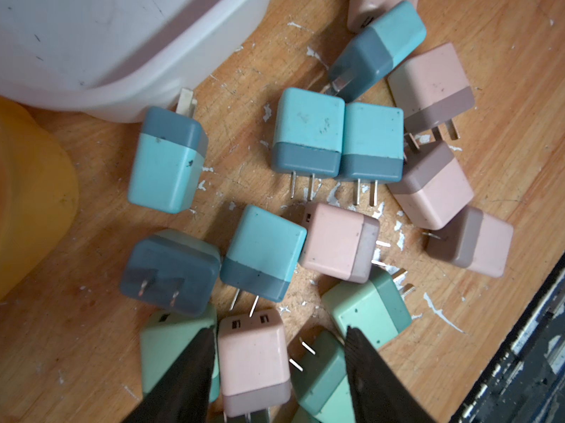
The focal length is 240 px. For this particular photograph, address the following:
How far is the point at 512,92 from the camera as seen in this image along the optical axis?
0.667 feet

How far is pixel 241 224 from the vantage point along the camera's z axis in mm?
139

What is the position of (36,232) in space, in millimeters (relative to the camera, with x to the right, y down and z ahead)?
(-104, 8, 98)

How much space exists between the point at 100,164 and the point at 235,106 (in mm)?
90

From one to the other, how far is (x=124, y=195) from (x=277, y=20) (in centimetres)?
14.8

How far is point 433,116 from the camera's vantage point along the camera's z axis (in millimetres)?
160

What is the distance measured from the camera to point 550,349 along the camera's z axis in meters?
0.229

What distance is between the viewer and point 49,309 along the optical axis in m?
0.139

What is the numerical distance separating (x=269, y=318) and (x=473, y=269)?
0.146m

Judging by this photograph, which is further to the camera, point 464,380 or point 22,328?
point 464,380

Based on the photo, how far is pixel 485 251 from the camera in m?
0.171

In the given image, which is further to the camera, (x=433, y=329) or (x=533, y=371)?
(x=533, y=371)

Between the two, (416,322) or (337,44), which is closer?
(337,44)

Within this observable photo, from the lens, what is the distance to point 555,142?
0.707 feet

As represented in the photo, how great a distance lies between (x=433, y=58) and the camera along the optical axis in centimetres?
15.8

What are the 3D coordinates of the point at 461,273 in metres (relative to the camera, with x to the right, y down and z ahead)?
(0.147, 0.048, 0.201)

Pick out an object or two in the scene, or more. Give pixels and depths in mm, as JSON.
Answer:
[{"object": "pink plug", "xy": [253, 362], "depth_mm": 140}]

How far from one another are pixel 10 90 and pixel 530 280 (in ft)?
1.162
